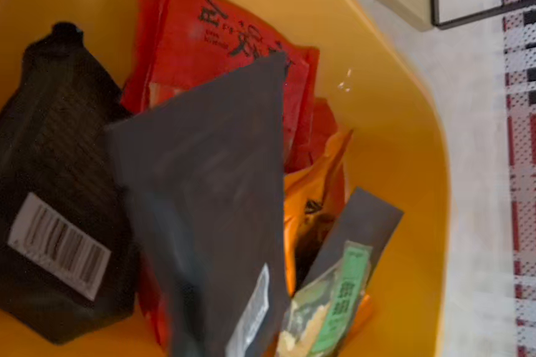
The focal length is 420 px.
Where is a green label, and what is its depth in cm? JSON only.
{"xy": [357, 253], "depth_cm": 19.2}
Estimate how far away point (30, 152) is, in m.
0.113
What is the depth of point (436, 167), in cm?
24.2
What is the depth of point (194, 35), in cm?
16.5
